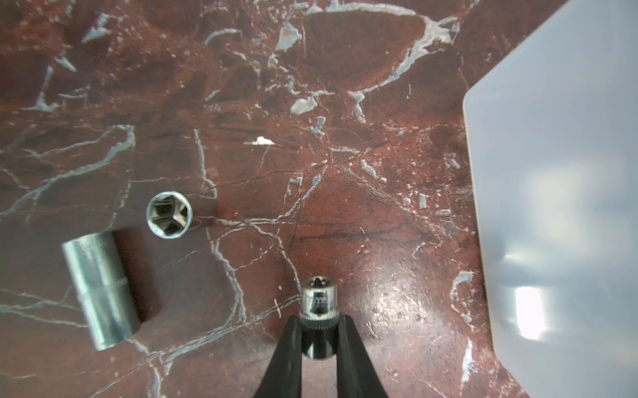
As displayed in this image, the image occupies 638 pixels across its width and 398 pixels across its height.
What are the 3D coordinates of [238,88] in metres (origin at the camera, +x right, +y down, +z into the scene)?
(-0.039, -0.051, 0.110)

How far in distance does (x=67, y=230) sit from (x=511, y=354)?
0.723 ft

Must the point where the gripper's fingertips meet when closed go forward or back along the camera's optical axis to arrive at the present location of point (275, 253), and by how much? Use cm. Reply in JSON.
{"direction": "forward", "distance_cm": 1.8}

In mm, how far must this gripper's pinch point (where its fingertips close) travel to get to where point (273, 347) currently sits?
37

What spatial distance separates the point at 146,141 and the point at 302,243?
0.09 meters

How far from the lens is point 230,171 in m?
0.11

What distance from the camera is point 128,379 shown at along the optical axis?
4.53 inches

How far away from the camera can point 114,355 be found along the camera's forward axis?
0.12 metres

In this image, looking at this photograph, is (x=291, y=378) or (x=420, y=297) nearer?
(x=291, y=378)

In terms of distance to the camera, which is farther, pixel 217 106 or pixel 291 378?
pixel 217 106

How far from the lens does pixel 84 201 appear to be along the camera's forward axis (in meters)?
0.11

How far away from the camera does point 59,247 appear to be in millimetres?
112

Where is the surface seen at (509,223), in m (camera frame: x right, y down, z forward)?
(0.077, 0.010, 0.089)

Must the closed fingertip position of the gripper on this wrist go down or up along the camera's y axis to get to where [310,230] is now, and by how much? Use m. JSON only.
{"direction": "up", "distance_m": 0.035}

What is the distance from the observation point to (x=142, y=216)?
11.2 centimetres

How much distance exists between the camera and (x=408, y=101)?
11.1cm

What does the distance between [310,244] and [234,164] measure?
2.12 inches

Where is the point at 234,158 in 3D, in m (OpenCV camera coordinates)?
(-0.041, -0.019, 0.112)

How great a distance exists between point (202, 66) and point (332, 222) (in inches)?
3.82

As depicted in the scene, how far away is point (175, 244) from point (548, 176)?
0.15 m

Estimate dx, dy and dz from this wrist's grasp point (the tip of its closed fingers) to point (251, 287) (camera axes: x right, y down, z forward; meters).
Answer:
(-0.034, -0.008, 0.019)

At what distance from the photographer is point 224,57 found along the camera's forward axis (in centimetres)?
11.0

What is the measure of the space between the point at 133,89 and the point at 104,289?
0.293 ft

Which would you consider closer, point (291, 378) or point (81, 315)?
point (291, 378)

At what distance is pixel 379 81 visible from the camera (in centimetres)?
11.1
